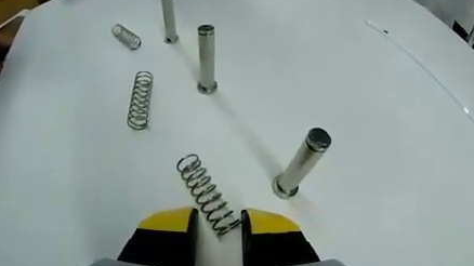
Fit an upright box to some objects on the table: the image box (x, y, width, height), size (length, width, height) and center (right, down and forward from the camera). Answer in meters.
metal pin: [273, 128, 58, 71], [0.013, 0.012, 0.057], [0.034, 0.020, 0.121] m

